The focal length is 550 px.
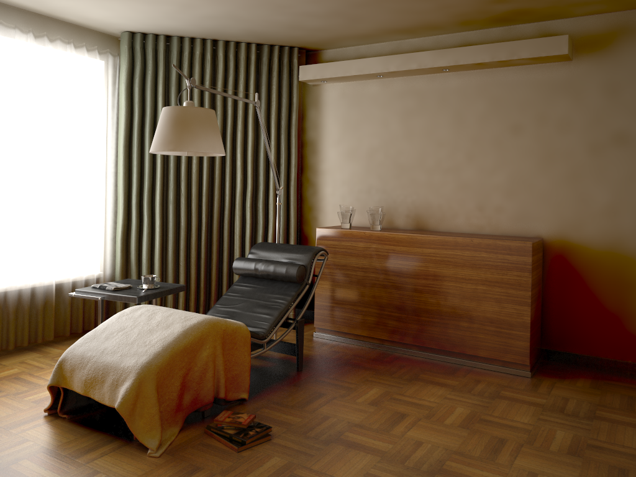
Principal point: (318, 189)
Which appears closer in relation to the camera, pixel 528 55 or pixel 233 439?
pixel 233 439

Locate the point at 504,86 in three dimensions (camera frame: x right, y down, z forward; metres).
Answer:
(1.41, -0.77, 4.15)

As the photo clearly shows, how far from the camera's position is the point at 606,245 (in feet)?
12.4

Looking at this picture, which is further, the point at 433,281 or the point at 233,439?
the point at 433,281

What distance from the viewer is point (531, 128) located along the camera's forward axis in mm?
4041

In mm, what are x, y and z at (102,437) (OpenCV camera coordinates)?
(-1034, 1193, 2635)

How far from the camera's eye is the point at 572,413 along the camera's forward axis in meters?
3.05

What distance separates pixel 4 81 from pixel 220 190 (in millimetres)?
1809

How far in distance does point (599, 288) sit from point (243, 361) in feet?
8.15

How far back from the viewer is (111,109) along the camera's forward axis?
14.9ft

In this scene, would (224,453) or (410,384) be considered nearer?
(224,453)

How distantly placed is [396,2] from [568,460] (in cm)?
282

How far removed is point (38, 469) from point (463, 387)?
2.36 metres

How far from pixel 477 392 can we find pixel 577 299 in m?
1.11

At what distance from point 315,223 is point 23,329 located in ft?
8.05

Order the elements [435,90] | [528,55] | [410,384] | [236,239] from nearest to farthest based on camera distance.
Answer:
1. [410,384]
2. [528,55]
3. [435,90]
4. [236,239]

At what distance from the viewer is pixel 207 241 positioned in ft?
15.6

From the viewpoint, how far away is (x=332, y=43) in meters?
4.74

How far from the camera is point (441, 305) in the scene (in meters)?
3.93

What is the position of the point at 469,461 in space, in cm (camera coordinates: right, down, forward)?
(69, 123, 248)

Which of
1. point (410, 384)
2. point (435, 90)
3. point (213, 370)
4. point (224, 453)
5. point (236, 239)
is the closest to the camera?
point (224, 453)

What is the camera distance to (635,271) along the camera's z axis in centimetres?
369

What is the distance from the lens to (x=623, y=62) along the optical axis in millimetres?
3737
